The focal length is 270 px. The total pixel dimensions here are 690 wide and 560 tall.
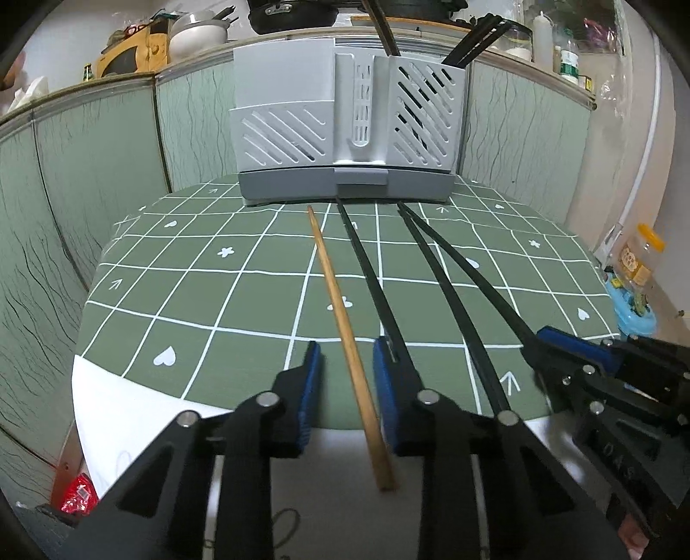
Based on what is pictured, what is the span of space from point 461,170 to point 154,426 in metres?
0.76

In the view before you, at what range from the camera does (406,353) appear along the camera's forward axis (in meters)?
0.13

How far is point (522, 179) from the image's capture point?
59.1 cm

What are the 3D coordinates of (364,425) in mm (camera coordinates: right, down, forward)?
(8, 60, 102)

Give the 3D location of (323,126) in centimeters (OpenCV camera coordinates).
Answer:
(-2.2, -15.7, 22.6)

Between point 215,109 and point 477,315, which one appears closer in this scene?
point 477,315

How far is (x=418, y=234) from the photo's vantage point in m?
0.22

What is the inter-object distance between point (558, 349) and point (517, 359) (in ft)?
0.09

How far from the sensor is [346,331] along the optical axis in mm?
140

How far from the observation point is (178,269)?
18.3 cm

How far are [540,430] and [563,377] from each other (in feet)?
0.10

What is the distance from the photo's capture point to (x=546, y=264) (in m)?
0.20

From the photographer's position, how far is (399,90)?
0.669 ft

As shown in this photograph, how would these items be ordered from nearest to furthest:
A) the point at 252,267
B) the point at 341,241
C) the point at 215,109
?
the point at 252,267 < the point at 341,241 < the point at 215,109

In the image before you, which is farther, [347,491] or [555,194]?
[555,194]

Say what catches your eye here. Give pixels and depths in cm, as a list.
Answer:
- wooden chopstick [341, 310]: 15.0 cm
- grey utensil holder [349, 125]: 23.2 cm
- green gridded tablecloth [259, 302]: 15.9 cm

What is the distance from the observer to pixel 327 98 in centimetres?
21.2

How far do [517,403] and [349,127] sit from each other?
26.8 centimetres
